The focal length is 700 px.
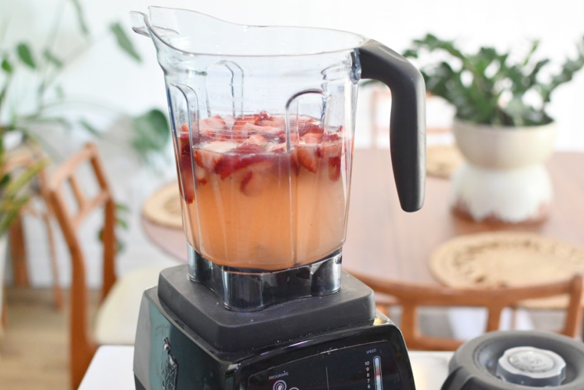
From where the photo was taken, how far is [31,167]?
2.66 metres

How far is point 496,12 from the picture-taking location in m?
2.93

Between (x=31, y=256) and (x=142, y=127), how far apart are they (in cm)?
92

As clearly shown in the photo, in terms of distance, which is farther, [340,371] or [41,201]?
[41,201]

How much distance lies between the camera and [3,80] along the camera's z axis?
3.01 metres

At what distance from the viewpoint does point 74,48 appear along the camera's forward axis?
2952 millimetres

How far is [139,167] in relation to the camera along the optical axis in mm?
3079

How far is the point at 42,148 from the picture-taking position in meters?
2.94

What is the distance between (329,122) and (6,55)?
236 centimetres

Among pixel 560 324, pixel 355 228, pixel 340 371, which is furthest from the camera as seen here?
pixel 560 324

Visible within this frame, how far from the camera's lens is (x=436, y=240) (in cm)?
170

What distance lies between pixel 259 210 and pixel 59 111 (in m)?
2.54

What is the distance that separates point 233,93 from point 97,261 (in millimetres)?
2664

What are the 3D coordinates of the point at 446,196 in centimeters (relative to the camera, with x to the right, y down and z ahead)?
(44, 0, 200)

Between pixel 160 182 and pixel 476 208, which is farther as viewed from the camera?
pixel 160 182

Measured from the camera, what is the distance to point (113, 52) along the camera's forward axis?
9.74 feet

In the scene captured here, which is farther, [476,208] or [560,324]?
[560,324]

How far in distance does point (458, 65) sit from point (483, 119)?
4.21 feet

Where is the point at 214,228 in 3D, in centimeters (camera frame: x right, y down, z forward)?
(-8, 3, 71)

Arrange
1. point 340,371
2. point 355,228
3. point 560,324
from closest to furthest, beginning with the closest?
point 340,371 → point 355,228 → point 560,324

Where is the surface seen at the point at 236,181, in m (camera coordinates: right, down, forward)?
(-0.05, -0.01, 0.67)

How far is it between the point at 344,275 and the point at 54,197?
117cm

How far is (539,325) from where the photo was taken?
2.78 metres
